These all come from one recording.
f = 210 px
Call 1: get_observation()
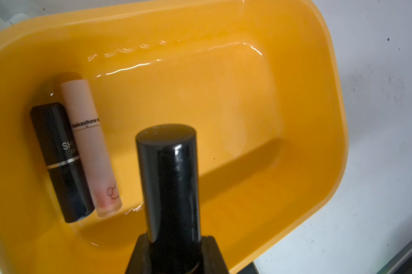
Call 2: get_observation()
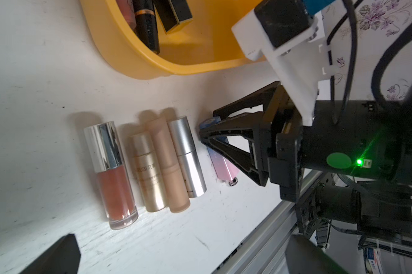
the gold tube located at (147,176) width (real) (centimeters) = 2.0
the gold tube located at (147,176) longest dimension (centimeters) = 6.4
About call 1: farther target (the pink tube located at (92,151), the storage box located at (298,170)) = storage box
